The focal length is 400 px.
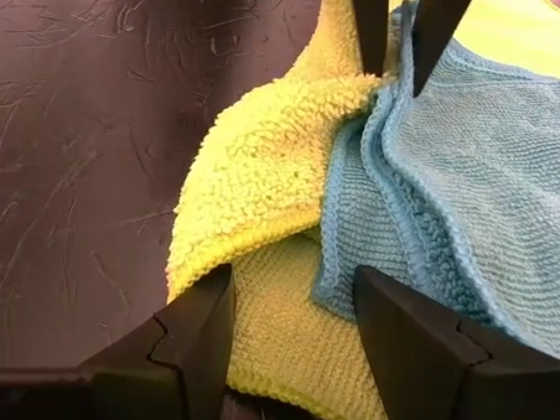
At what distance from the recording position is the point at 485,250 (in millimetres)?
120

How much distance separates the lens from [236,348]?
0.100 m

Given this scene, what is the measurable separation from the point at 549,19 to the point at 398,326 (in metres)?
0.199

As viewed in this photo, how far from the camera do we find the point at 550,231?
0.131 meters

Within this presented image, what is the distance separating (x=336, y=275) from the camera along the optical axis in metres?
0.107

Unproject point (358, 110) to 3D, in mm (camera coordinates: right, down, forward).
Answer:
(24, -31, 128)

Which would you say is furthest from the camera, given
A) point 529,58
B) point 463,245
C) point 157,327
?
point 529,58

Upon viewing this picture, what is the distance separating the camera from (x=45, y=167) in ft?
0.422

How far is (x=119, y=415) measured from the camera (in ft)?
0.126

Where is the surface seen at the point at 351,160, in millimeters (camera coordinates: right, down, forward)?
(21, -15, 122)

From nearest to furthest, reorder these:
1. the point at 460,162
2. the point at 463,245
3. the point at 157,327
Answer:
the point at 157,327 → the point at 463,245 → the point at 460,162

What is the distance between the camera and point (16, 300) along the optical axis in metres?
0.106

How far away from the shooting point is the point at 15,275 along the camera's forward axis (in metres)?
0.109

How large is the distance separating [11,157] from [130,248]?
5.3cm

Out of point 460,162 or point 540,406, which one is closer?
point 540,406

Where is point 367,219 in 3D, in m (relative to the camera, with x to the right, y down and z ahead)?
(0.024, 0.003, 0.113)

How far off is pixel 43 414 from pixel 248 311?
7.3 cm

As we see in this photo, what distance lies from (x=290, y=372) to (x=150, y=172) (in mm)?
80

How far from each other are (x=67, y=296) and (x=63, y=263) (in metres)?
0.011

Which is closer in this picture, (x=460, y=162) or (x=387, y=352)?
(x=387, y=352)

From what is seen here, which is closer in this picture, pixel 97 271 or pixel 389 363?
pixel 389 363

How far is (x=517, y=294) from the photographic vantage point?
117 millimetres

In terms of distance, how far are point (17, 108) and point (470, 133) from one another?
0.167 m
